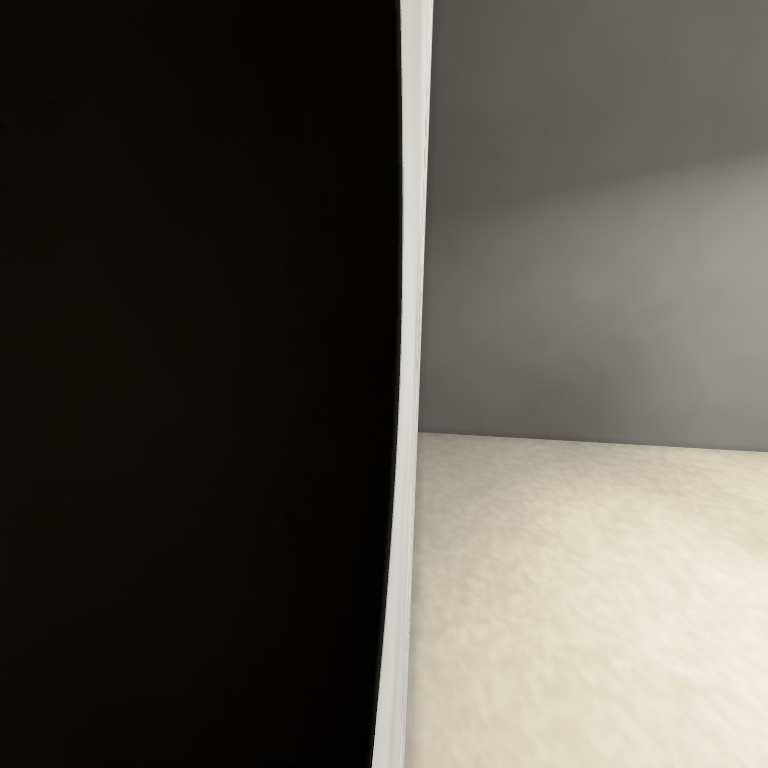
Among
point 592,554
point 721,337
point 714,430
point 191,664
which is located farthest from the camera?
point 714,430

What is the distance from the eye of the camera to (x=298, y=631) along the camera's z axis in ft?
0.689

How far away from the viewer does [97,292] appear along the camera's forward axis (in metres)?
0.072

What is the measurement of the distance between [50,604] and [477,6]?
7.050 feet

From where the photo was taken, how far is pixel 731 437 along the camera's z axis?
1.794m

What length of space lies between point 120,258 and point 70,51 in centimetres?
4.3

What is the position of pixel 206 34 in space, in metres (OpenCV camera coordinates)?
(-0.064, -0.127, 0.104)

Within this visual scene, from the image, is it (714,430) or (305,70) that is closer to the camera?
(305,70)

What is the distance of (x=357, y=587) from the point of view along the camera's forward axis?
430 millimetres

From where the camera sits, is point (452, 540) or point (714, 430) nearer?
point (452, 540)

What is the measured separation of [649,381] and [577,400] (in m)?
0.401

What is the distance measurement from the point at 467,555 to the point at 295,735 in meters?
1.121

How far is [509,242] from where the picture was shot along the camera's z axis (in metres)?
1.571

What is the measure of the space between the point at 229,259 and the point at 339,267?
0.558 feet

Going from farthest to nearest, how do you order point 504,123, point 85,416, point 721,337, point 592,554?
point 721,337 → point 504,123 → point 592,554 → point 85,416

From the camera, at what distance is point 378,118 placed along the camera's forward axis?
0.460 metres

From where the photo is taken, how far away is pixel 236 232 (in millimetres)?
125

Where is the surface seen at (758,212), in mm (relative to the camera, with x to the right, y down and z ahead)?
(1816, -832, 1392)

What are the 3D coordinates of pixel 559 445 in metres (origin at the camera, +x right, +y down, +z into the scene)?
(1.156, 0.405, 1.891)

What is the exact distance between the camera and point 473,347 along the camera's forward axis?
180.0 cm

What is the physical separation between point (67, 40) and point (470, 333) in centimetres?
182.6

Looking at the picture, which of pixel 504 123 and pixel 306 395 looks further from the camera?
pixel 504 123

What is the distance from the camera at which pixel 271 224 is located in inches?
6.01
